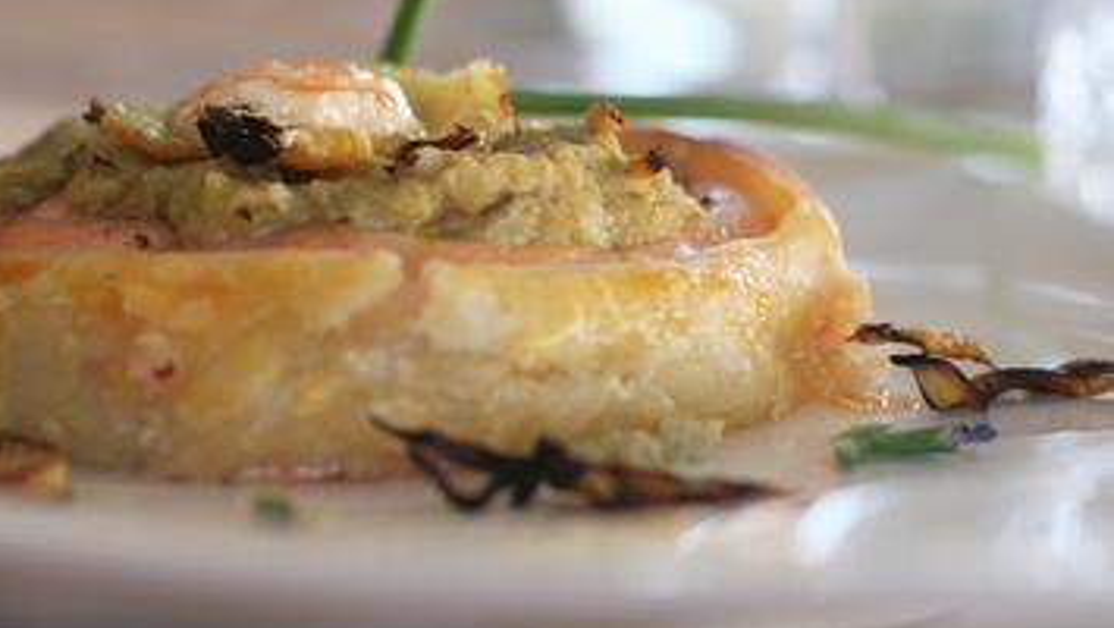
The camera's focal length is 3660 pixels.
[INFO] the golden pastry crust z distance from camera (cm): 33.6
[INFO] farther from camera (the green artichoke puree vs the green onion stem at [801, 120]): green onion stem
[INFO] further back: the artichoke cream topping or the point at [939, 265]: point at [939, 265]
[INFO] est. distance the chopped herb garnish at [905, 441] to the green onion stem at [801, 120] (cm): 14.6
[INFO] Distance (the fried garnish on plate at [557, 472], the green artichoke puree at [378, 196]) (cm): 4.0
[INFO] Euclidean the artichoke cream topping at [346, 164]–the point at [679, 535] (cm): 6.0
